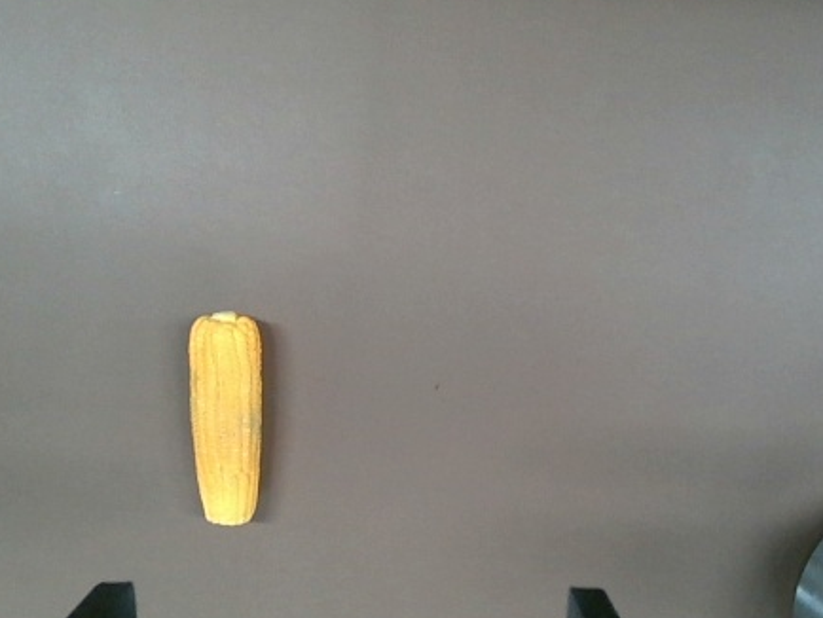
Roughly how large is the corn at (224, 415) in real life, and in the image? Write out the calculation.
True size ≈ 15.4 cm
Endpoints: (224, 313), (224, 524)
Size in the image = 524 − 313 = 211 px
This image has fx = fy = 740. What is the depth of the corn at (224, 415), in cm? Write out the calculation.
Distance from the camera = focal length × true size ÷ size in the image = 740 × 15.4 ÷ 211 = 54.0 cm
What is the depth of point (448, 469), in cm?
56.0
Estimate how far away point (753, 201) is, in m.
0.530
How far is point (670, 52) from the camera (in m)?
0.521
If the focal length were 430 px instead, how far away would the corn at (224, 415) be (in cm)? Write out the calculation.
Distance from the camera = focal length × true size ÷ size in the image = 430 × 15.4 ÷ 211 = 31.4 cm
